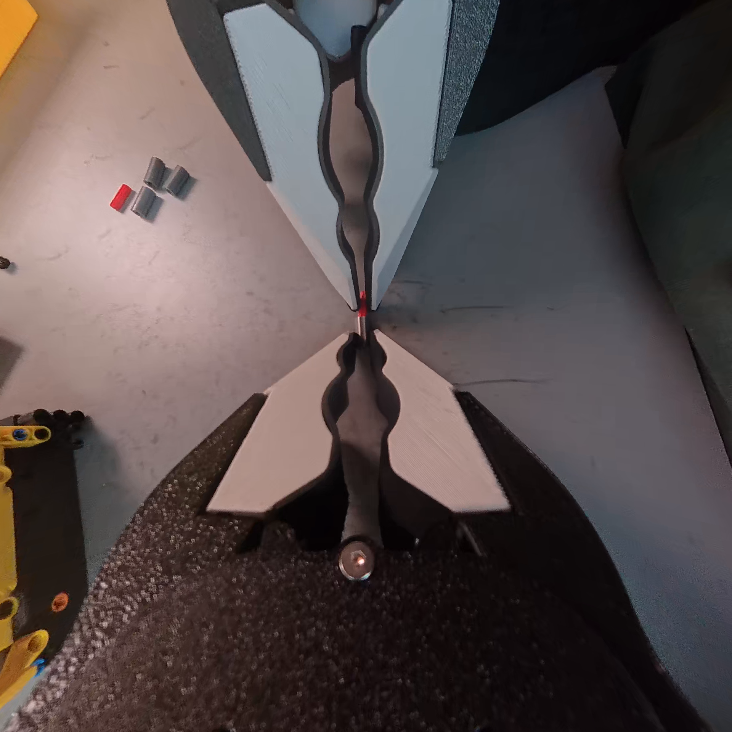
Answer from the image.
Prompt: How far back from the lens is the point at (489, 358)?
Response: 5.8 in.

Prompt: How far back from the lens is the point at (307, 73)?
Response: 3.6 in.

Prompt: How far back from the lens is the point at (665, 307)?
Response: 5.6 in.

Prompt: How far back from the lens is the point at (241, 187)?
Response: 7.1 in.

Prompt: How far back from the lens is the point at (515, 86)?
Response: 6.2 in.

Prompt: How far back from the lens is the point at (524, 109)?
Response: 6.6 in.

